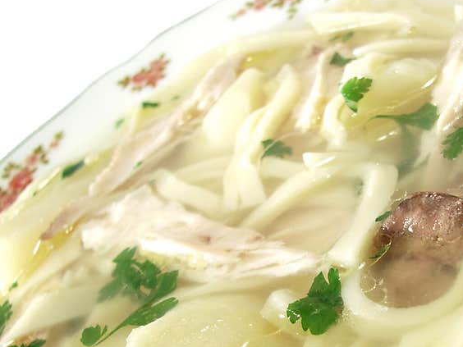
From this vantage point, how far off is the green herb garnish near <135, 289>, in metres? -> 0.258 metres.
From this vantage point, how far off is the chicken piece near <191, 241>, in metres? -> 0.256 metres.
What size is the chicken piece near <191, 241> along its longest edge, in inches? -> 2.2 inches.
